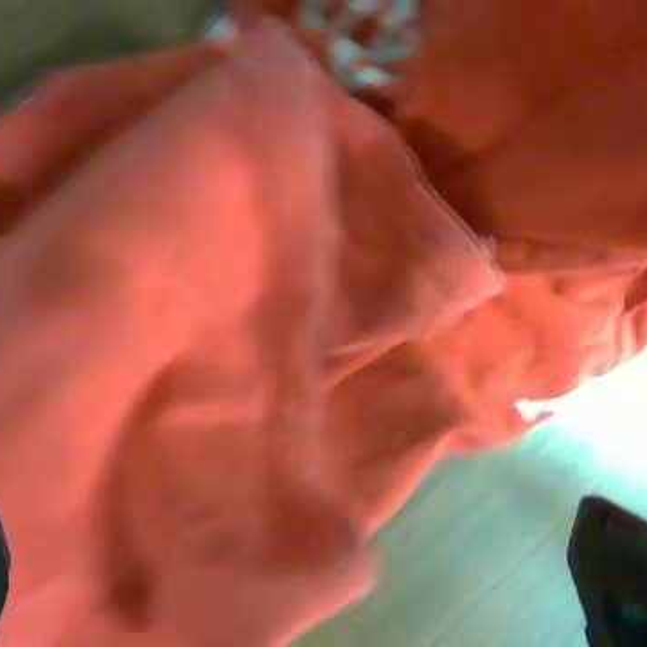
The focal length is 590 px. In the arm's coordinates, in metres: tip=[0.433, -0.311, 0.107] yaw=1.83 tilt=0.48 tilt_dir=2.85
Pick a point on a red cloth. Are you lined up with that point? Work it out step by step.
Red cloth: at (184, 342)
Spot straight below the gripper: (215, 423)
Offset right in the image ≈ -0.010 m
Offset up in the image ≈ 0.025 m
Image right, in the arm's axes = (cos(yaw), sin(yaw)) = (cos(1.83), sin(1.83)) = (-0.256, 0.967)
Image up, in the arm's axes = (-sin(yaw), cos(yaw)) = (-0.967, -0.256)
Move = offset right × image right + offset up × image up = -0.010 × (-0.256, 0.967) + 0.025 × (-0.967, -0.256) = (-0.022, -0.016) m
Target = tip + move = (0.433, -0.311) + (-0.022, -0.016) = (0.411, -0.327) m
Distance to move = √((-0.022)² + (-0.016)²) = 0.027 m
Lined up (within 0.02 m)? 0.027 ≥ 0.02, so no
